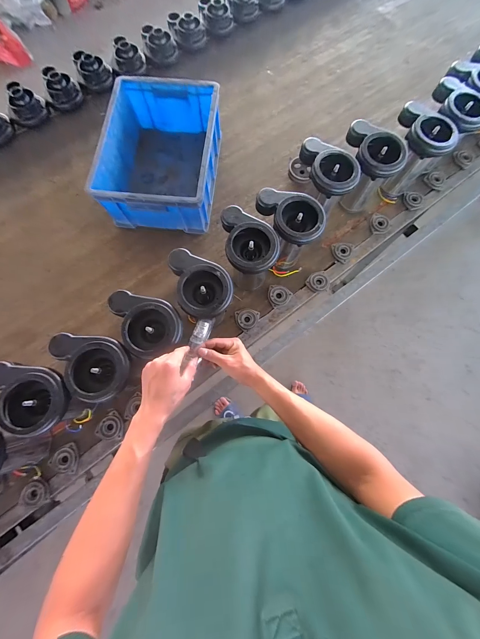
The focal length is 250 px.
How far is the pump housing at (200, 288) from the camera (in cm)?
56.2
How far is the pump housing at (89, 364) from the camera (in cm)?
50.5
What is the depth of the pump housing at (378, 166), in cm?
71.0
